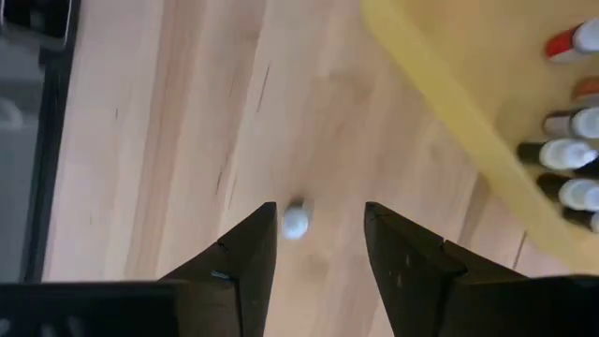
The arm's lateral step to align the jaws with the white cap located at x=295, y=222 is 0.012 metres left.
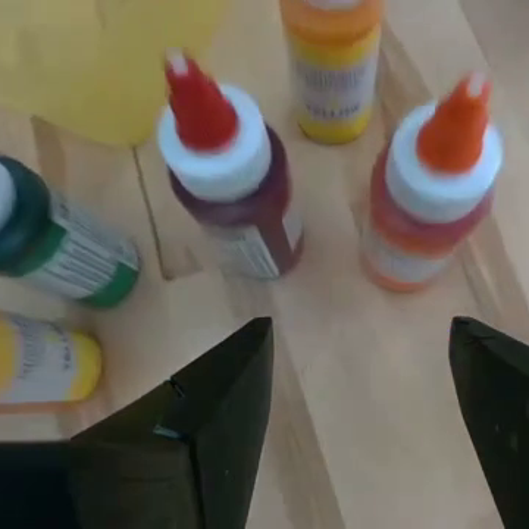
The arm's lateral step to align the jaws with the orange-tipped located at x=432, y=193 is 0.015 metres right.
